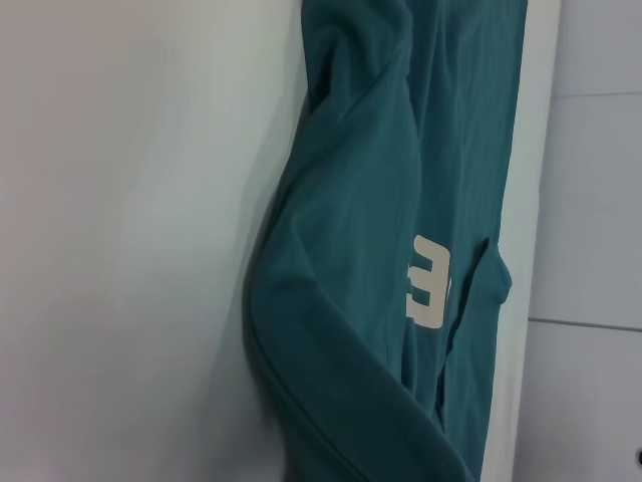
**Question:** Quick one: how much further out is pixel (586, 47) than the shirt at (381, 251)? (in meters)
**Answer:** 0.772m

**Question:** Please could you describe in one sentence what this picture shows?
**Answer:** A rumpled teal piece of fabric, which looks like a garment with a pale printed character on it, lies across a plain pale surface beside light grey panels separated by thin dark seams.

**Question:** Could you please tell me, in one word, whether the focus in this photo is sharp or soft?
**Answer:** Soft

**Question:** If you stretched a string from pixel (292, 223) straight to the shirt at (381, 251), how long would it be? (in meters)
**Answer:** 0.078m

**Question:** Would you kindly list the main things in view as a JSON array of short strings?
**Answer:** ["teal fabric with a pale printed character", "plain pale surface", "light grey panels with dark seams"]

